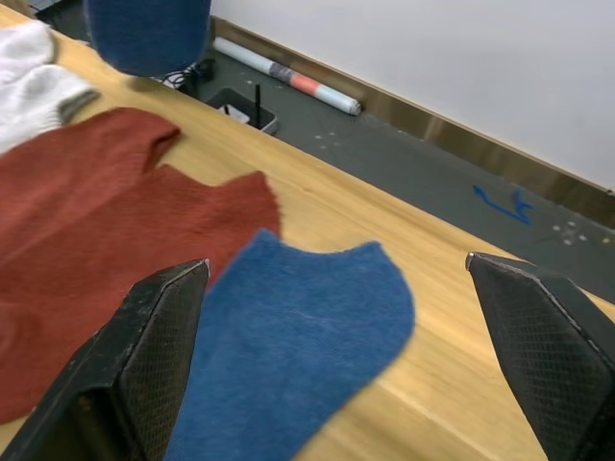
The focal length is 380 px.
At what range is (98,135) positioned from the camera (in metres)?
0.251

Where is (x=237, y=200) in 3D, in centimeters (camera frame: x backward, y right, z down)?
(-22.4, -4.2, -1.7)

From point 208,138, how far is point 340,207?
10.6 cm

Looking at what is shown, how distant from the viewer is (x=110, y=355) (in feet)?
0.200

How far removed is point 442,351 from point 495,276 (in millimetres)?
101

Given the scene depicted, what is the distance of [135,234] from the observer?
0.212 m

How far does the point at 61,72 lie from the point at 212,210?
18.2 centimetres

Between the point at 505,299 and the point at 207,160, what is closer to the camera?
the point at 505,299

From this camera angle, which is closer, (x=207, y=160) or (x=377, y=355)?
(x=377, y=355)

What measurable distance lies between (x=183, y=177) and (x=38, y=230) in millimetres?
86

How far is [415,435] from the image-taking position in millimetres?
161

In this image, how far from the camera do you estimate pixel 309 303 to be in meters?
0.193

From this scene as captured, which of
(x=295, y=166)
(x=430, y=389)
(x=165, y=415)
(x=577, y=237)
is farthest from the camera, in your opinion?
(x=577, y=237)

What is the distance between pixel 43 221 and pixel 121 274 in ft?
0.210

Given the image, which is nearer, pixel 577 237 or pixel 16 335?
pixel 16 335

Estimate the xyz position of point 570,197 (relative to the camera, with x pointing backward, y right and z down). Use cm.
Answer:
(-90.9, 63.7, -7.9)

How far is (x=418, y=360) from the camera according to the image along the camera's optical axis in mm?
177

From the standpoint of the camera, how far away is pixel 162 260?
20.4 centimetres

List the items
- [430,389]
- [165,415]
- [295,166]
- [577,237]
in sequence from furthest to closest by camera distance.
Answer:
[577,237] → [295,166] → [430,389] → [165,415]

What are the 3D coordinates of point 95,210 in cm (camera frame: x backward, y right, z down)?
(-21.7, -12.3, -1.1)

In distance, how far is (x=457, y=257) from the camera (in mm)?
205

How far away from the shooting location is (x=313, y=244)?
21.1 centimetres

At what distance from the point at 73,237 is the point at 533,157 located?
999 mm
